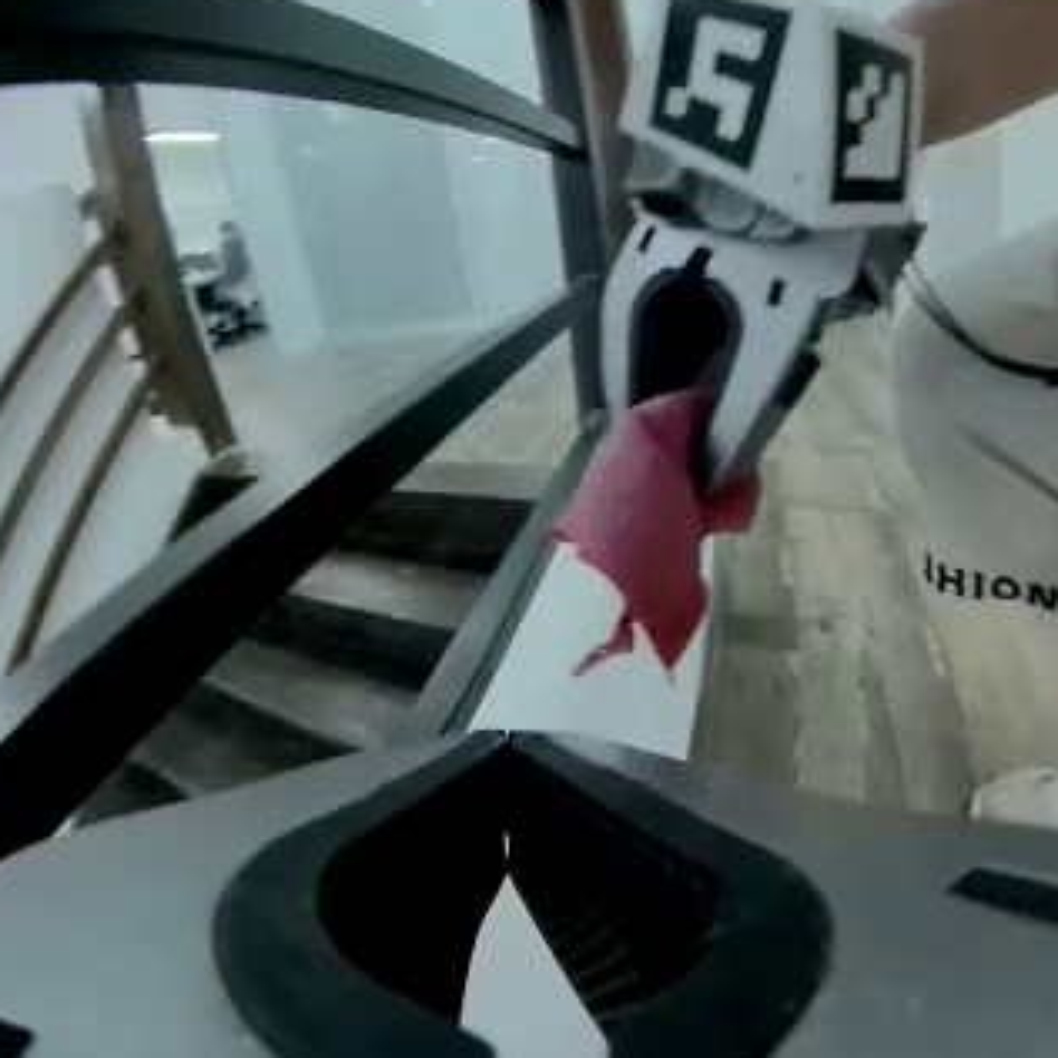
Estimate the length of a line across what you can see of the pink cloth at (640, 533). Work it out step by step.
Actual size ≈ 5.8 cm
Opposite edges: (575, 500), (697, 563)
Size in pixels = √((697 - 575)² + (563 - 500)²) = 137 px
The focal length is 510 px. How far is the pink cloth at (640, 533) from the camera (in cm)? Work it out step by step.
Distance = focal length · actual size / size in pixels = 510 · 5.8 / 137 = 21.6 cm
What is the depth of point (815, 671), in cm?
58.1
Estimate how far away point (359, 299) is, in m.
3.381
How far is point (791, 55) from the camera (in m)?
0.104
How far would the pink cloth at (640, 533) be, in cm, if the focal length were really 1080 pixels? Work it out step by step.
Distance = focal length · actual size / size in pixels = 1080 · 5.8 / 137 = 45.7 cm
